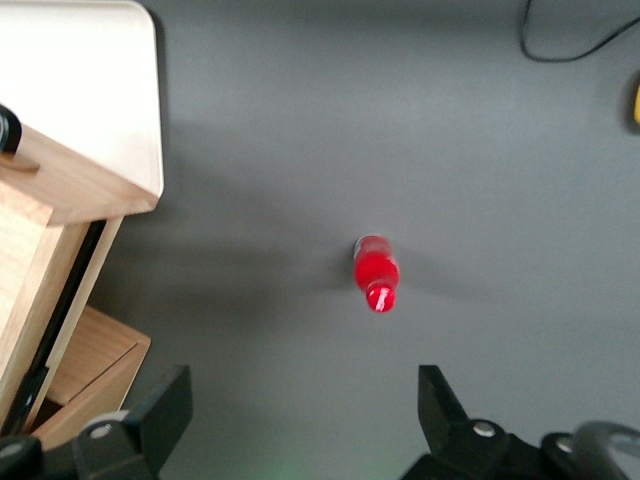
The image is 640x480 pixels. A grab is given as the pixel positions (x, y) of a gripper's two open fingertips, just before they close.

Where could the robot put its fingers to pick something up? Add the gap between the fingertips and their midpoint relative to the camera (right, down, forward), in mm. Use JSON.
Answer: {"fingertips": [[352, 281], [405, 287]], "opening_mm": 56, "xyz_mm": [57, 46, 403]}

